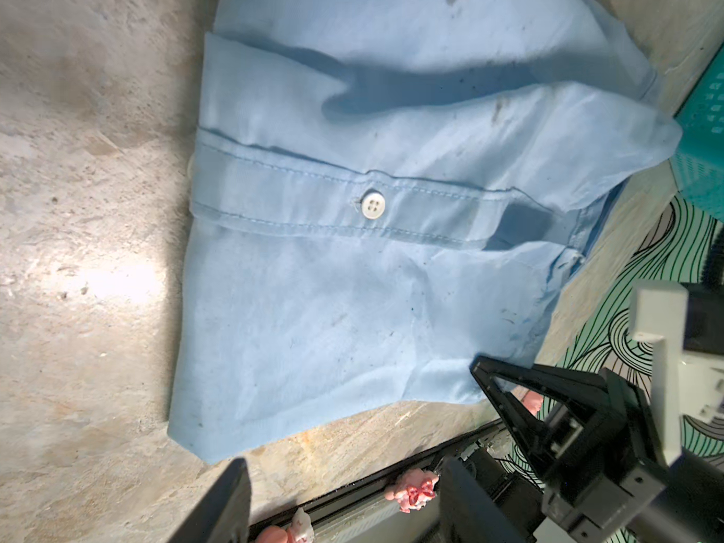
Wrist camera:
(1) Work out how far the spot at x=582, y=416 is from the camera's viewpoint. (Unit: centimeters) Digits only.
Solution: 22.3
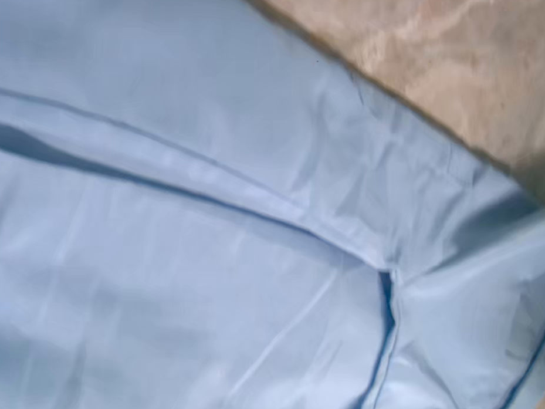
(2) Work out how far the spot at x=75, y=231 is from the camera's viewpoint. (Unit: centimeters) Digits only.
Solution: 17.8
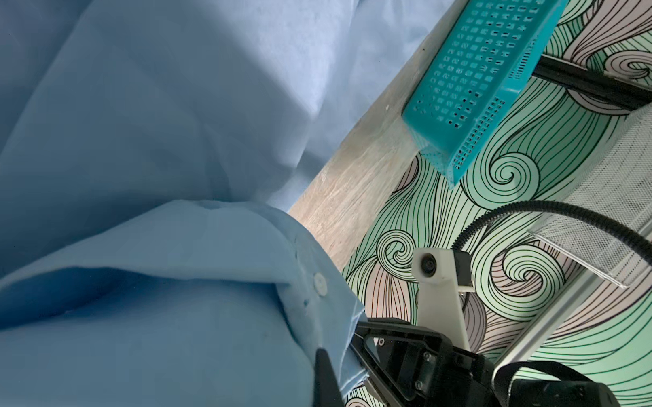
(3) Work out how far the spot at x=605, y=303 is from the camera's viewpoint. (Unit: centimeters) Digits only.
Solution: 59.5
